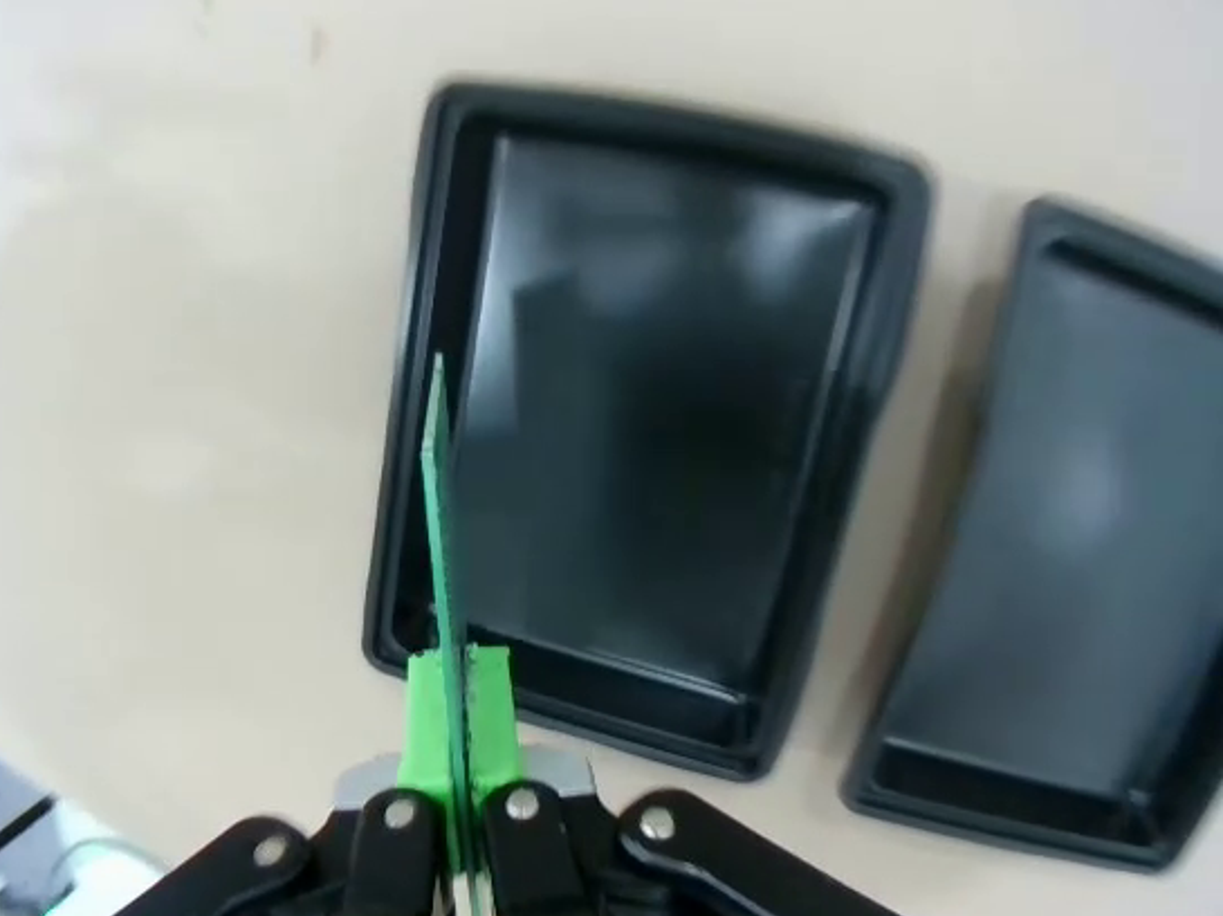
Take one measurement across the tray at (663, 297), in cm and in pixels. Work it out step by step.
Actual size ≈ 13.2 cm
Edge pixels: (396, 381), (856, 473)
Size in pixels = √((856 - 396)² + (473 - 381)²) = 469 px
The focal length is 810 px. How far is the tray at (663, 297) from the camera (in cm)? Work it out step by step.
Distance from the camera = focal length · actual size / size in pixels = 810 · 13.2 / 469 = 22.8 cm
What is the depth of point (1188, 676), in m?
0.202
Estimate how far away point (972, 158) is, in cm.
19.4
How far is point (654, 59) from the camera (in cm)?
21.6
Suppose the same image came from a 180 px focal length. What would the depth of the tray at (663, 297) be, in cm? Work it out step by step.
Distance from the camera = focal length · actual size / size in pixels = 180 · 13.2 / 469 = 5.1 cm
